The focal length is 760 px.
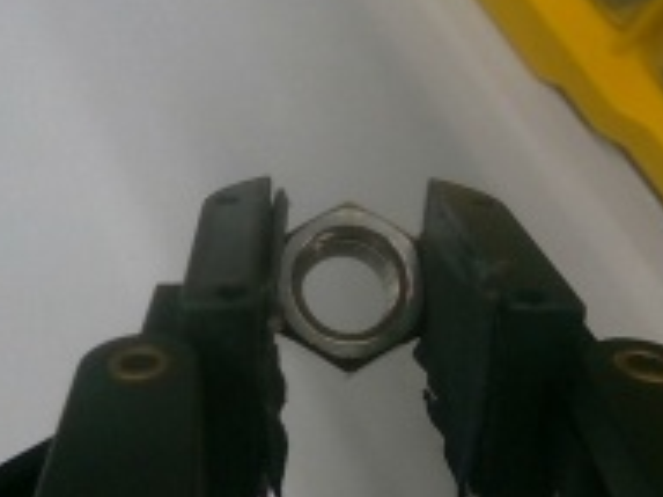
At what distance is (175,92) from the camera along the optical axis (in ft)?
0.748

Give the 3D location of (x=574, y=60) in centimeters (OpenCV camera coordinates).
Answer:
(6.8, -5.3, 21.7)

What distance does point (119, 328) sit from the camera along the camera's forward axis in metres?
0.207

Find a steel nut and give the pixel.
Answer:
[341, 286]

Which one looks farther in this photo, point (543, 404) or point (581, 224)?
point (581, 224)

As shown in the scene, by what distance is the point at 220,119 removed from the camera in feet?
0.743

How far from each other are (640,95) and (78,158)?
0.530 ft

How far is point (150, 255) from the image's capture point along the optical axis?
8.40 inches

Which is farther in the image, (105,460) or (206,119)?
(206,119)

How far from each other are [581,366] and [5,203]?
0.611 ft

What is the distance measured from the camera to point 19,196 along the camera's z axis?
0.704 feet

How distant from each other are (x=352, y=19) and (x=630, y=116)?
0.289ft

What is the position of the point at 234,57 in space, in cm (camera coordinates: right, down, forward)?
(-3.1, -6.0, 23.3)

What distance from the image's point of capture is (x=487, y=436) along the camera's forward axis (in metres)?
0.079

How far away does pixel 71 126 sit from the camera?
0.222 m

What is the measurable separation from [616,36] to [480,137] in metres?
0.046

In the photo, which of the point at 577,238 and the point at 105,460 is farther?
the point at 577,238

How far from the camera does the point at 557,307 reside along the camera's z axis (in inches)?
2.88
